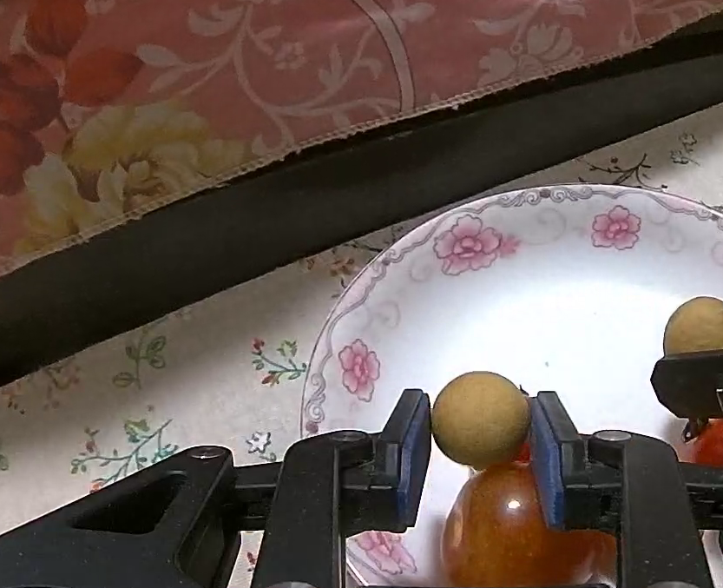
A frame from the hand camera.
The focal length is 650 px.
depth of the spot at (588, 300) (cm):
24
nearer the camera, the spot at (416, 163) or the spot at (487, 517):
spot at (487, 517)
camera-nearest of the spot at (108, 360) and the spot at (168, 538):
spot at (168, 538)
